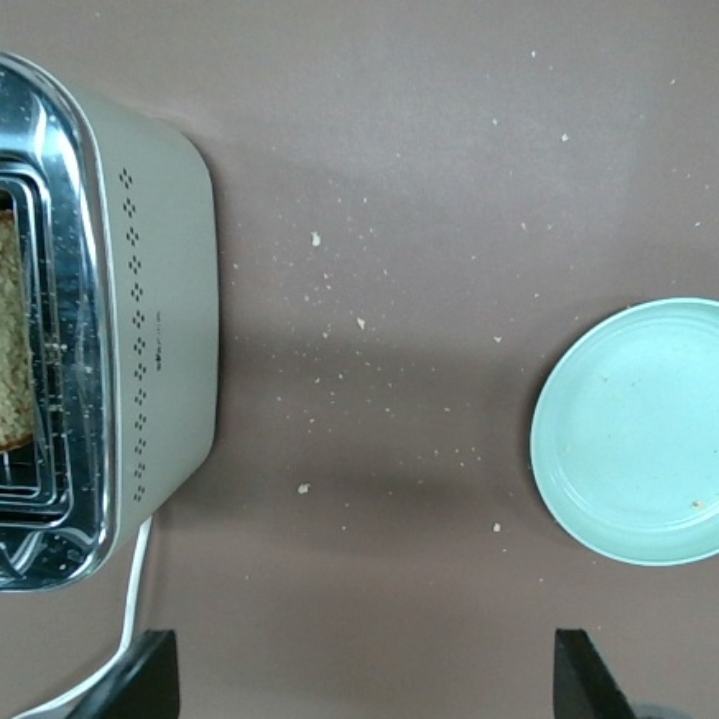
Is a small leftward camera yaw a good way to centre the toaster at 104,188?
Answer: Yes
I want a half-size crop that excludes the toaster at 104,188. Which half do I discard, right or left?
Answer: Left
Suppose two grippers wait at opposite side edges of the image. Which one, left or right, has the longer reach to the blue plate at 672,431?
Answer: Left
